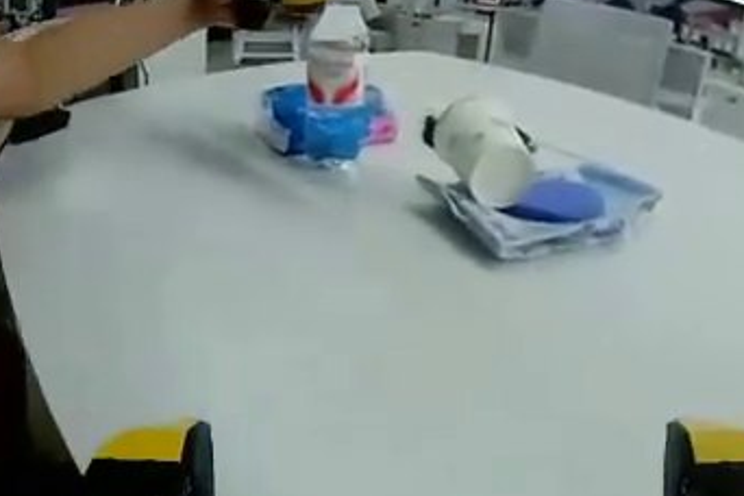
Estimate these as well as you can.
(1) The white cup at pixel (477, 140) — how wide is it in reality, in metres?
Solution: Roughly 0.058 m.
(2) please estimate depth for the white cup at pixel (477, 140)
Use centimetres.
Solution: About 34.5 cm.
